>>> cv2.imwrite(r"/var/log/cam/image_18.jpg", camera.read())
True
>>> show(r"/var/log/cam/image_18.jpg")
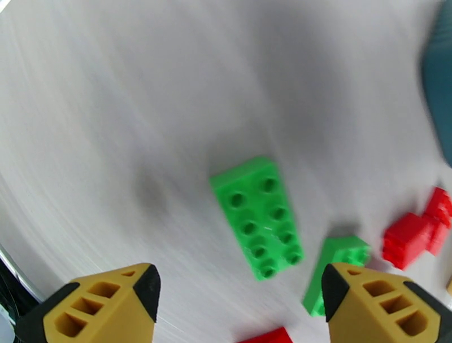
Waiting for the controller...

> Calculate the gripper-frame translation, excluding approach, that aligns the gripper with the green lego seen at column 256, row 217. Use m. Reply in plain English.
You point straight at the green lego seen at column 256, row 217 after moving 0.009m to the right and 0.012m up.
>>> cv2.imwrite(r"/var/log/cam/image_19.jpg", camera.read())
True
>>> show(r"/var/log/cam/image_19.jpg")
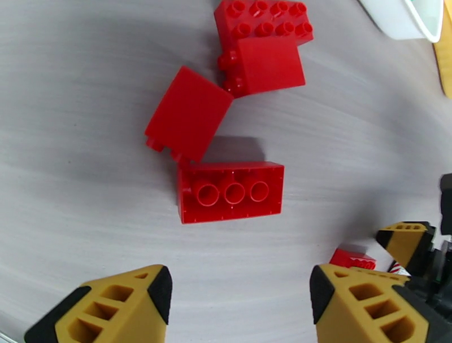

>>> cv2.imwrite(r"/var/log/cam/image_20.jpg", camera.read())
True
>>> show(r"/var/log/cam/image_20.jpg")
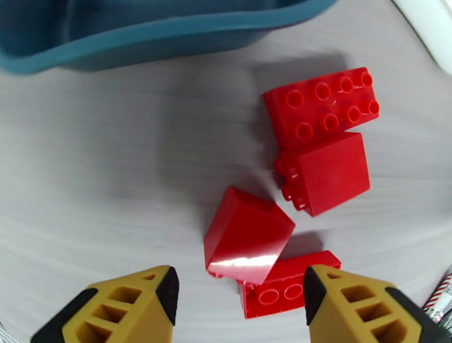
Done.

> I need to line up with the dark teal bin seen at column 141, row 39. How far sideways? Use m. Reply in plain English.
The side offset from the fingertips to the dark teal bin seen at column 141, row 39 works out to 0.027m to the left.
